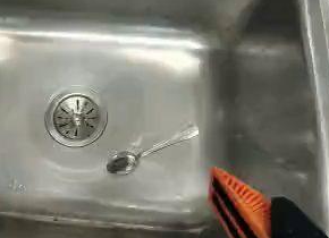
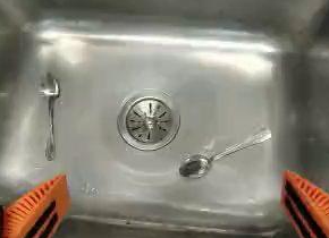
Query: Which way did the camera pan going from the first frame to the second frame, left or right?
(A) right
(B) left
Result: B
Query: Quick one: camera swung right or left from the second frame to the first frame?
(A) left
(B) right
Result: B
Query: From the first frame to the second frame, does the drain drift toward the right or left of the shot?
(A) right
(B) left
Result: A
